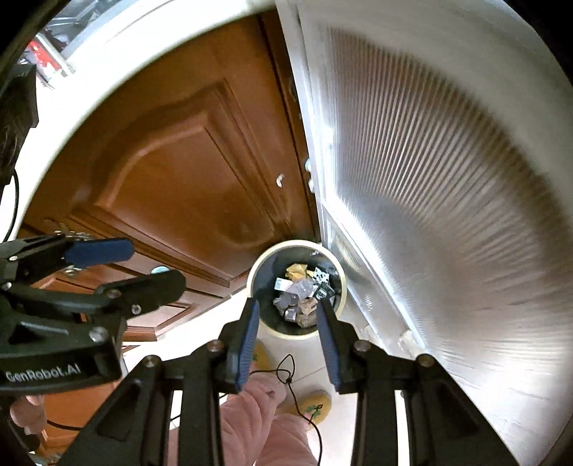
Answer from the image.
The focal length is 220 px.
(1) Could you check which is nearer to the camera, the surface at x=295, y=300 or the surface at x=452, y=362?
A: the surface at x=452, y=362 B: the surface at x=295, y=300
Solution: A
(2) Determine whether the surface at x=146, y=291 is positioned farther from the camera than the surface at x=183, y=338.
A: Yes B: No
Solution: B
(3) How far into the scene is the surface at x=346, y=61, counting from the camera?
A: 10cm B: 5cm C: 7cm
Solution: A
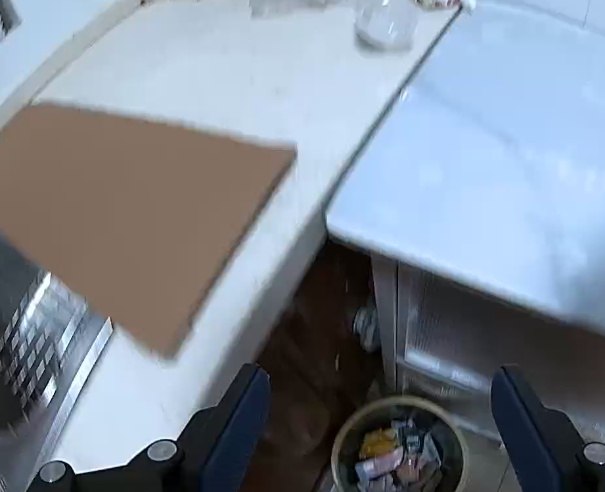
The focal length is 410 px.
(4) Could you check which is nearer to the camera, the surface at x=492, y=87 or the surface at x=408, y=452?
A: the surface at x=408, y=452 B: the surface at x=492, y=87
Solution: B
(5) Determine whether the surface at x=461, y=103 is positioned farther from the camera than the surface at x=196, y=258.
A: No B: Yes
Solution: B
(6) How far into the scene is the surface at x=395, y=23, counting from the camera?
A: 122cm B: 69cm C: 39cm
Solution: C
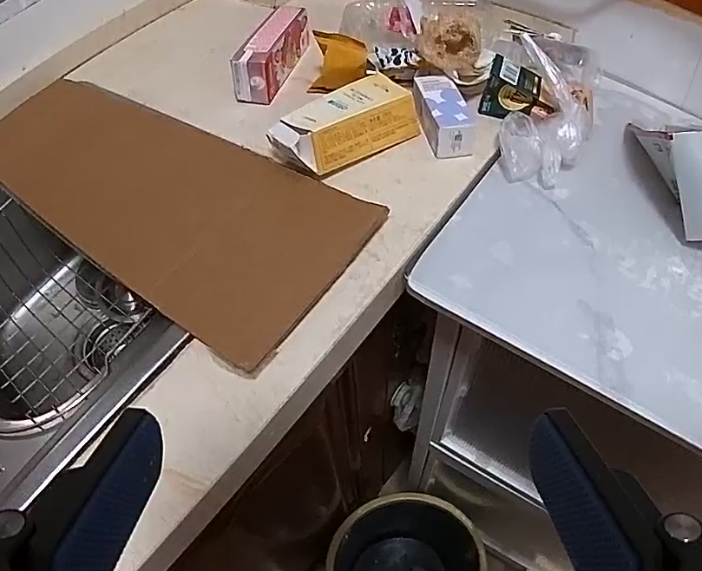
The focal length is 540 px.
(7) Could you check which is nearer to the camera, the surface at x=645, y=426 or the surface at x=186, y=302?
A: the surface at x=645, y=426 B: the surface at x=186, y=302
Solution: A
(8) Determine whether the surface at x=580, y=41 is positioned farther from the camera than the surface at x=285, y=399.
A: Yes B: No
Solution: A
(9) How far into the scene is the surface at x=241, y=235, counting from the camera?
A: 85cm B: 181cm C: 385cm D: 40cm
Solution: D
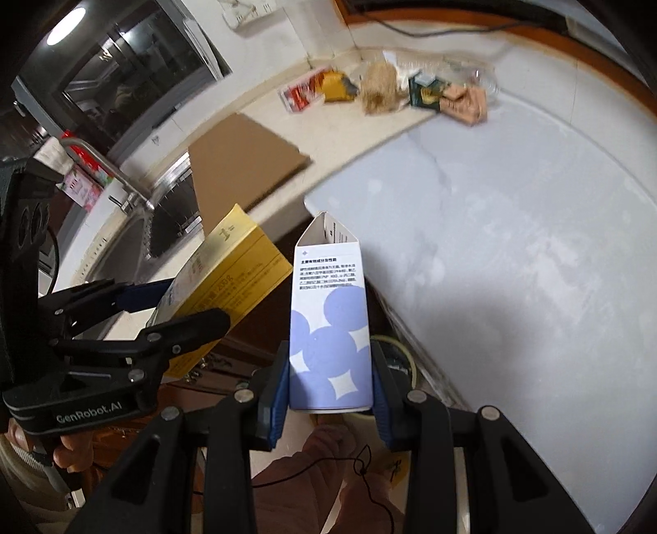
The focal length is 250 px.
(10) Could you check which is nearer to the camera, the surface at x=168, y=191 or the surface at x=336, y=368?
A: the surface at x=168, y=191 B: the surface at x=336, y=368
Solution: B
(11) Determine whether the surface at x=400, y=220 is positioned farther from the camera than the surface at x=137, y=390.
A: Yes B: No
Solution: A
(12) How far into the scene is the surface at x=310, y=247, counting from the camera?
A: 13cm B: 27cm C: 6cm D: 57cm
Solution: A
